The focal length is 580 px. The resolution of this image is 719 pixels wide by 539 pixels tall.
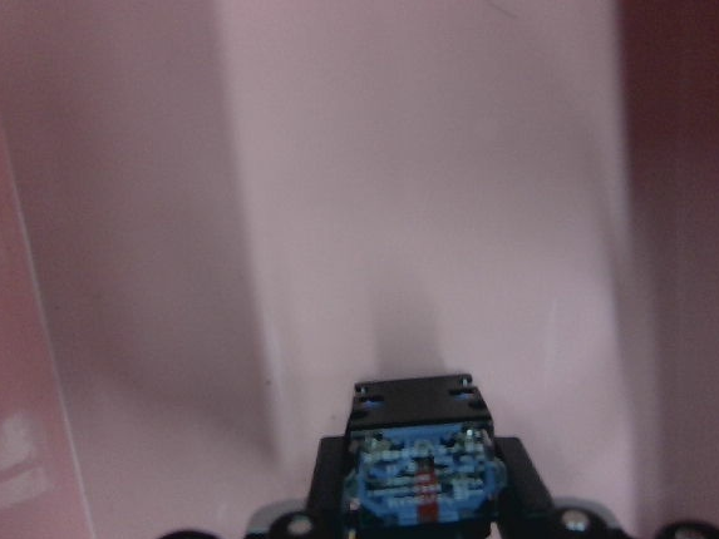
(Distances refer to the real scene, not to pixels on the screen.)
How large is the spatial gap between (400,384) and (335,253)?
0.039 m

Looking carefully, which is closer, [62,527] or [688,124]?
[688,124]

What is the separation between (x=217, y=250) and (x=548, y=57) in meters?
0.097

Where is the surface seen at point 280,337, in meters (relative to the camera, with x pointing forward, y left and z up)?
(0.158, 0.021, -0.018)

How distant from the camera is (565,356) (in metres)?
0.156

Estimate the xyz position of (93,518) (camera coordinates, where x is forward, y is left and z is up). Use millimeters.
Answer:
(171, 77, -72)

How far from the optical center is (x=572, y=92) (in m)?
0.143

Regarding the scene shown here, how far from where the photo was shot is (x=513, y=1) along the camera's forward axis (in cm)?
13.9

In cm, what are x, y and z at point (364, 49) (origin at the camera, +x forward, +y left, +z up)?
(14.3, -0.1, 5.4)

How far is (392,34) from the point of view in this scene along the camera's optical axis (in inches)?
5.59

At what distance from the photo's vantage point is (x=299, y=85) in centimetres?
14.5

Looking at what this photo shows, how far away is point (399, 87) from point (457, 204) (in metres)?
0.033

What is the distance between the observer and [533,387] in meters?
0.158

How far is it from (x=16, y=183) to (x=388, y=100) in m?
0.098

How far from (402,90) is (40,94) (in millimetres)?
91

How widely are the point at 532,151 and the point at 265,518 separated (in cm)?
12.5

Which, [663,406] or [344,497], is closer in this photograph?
[344,497]

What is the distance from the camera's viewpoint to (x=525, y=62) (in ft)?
0.465

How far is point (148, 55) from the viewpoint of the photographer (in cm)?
14.5

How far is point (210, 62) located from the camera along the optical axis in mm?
145
